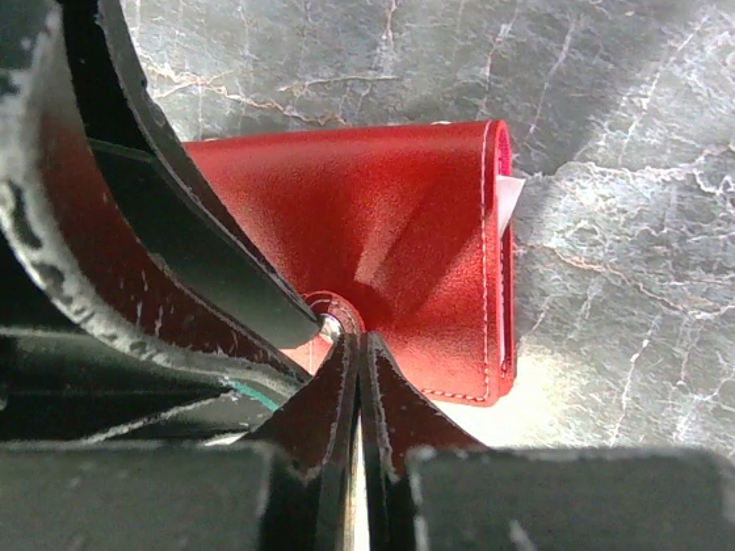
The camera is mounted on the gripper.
How far away does pixel column 618, row 438 sit from the point where this was shot? Tell me briefly.
Depth: 15.6 cm.
is pixel column 694, row 100 further away than 5.1 cm from cam
True or false?
True
From where this photo was taken, how far away is pixel column 281, row 240? Tell me briefly.
Estimated at 16.3 cm.
Compute the norm of the vector from pixel column 614, row 127 to pixel column 618, row 438. Tell me briefly.
roughly 8.4 cm
Pixel column 91, row 1 is how far from the camera? Tell me briefly.
Roughly 8.1 cm from the viewpoint.
In this picture, how far from the camera is pixel column 719, row 143? Tell me briefly.
It's 12.6 cm away.
Give me the depth of pixel column 655, row 211. Tell me briefly.
13.6 cm, roughly.
Looking at this photo, what's the depth of pixel column 614, row 127? Tell me briefly.
Depth: 13.4 cm.
